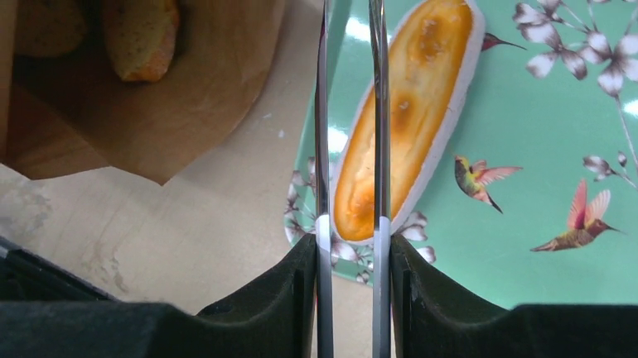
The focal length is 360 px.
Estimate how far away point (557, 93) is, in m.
0.277
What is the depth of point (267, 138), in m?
0.334
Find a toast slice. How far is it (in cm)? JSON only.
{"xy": [140, 21], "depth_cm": 31.4}
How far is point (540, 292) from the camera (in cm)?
29.1
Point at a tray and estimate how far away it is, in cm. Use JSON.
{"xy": [582, 115], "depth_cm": 27.4}
